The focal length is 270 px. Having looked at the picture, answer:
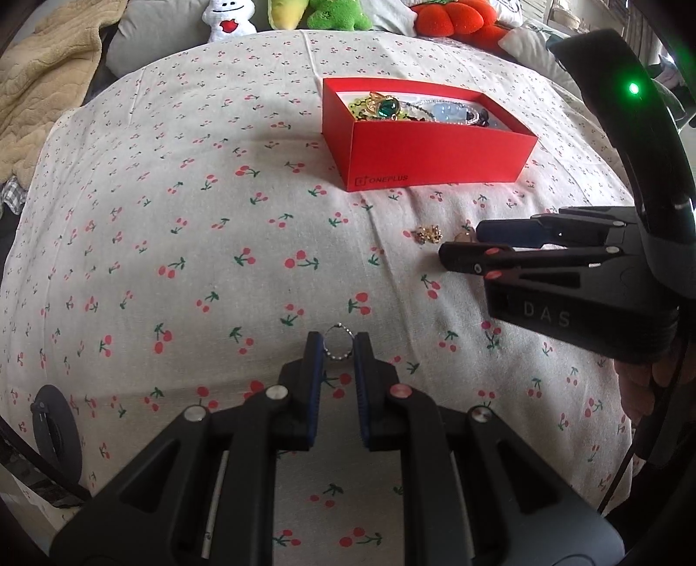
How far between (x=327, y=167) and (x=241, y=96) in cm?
17.6

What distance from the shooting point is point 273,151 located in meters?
0.20

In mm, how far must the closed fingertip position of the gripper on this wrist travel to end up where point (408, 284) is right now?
52

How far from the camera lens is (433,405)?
69mm

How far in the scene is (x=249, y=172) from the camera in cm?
18.1

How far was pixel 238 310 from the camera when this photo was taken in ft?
0.44

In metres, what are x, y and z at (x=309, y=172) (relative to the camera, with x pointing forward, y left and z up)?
(0.186, 0.020, 0.074)

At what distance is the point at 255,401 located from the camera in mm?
71

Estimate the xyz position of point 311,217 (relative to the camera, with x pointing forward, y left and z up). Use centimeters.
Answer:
(16.4, 1.6, 3.5)

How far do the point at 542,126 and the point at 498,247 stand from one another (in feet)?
1.32

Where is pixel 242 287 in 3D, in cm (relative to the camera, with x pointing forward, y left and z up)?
(14.0, 5.1, -0.7)

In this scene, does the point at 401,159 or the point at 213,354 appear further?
the point at 401,159

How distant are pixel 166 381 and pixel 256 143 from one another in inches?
7.50

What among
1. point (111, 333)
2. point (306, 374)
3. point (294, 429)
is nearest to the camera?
point (294, 429)

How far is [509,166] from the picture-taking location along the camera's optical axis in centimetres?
19.1

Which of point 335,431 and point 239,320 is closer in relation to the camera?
point 335,431

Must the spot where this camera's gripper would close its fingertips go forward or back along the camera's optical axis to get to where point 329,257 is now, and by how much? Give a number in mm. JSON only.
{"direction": "forward", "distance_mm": 22}

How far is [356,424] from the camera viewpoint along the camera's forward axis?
0.10 meters

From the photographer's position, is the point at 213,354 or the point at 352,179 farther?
the point at 352,179

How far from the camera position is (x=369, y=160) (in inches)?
6.46

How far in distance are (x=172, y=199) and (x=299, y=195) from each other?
0.322ft

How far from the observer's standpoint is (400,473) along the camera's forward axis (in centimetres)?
9.1

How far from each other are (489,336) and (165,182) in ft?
0.84

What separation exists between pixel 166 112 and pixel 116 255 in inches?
8.94

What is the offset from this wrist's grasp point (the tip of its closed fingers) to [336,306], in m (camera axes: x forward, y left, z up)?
(0.007, 0.000, 0.018)

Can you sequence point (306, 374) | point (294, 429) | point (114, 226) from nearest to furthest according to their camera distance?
point (294, 429) → point (306, 374) → point (114, 226)

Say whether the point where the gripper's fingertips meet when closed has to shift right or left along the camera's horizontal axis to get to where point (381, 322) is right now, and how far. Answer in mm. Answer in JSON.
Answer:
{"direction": "right", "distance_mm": 23}
